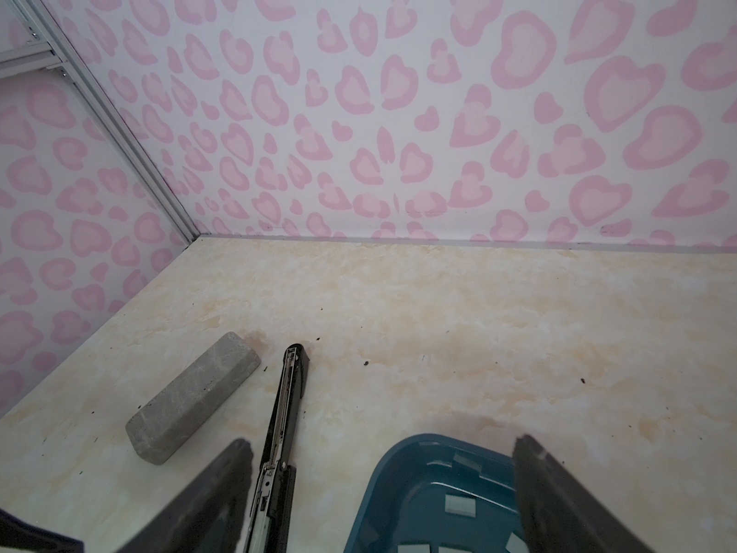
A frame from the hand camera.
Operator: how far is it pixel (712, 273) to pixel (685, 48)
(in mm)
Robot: 242 millimeters
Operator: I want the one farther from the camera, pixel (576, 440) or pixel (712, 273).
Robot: pixel (712, 273)
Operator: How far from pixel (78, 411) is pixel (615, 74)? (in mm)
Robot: 835 millimeters
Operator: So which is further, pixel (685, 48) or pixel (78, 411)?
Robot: pixel (78, 411)
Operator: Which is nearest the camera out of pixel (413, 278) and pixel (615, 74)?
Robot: pixel (615, 74)
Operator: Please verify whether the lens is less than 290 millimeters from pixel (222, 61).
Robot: no
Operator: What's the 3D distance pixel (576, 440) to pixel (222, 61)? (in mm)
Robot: 681 millimeters
